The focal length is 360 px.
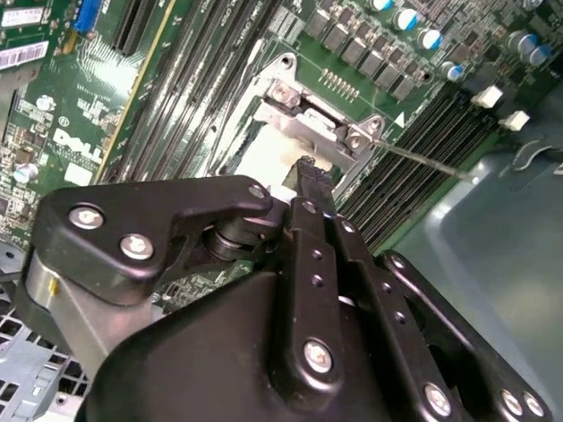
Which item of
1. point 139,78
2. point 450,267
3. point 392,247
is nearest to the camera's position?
point 139,78

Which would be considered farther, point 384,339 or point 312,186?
point 312,186

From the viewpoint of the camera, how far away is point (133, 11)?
0.149 meters

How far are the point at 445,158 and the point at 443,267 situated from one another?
59mm

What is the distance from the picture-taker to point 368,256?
111mm

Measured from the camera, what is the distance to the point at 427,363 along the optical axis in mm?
74

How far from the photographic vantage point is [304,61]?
169mm

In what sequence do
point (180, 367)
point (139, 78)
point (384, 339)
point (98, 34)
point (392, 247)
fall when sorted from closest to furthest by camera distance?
point (180, 367)
point (384, 339)
point (139, 78)
point (98, 34)
point (392, 247)

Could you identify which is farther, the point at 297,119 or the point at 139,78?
the point at 297,119

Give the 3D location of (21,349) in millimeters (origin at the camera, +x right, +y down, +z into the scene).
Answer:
(-181, 96, 244)

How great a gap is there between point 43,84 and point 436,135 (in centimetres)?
20.1

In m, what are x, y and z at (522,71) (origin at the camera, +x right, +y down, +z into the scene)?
(0.118, -0.069, 0.173)

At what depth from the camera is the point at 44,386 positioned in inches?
9.23

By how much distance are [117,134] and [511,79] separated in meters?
0.190

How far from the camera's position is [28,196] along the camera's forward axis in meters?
0.207

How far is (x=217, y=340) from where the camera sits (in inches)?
2.53

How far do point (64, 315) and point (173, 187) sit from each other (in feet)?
0.128

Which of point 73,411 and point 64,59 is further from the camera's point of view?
point 73,411

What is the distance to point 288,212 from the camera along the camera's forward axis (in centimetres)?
11.8

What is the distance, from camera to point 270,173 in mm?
192

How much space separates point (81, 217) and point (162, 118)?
12.4cm

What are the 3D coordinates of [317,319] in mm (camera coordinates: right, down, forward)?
(7, 22, 71)

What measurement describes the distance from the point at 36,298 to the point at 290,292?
2.09 inches
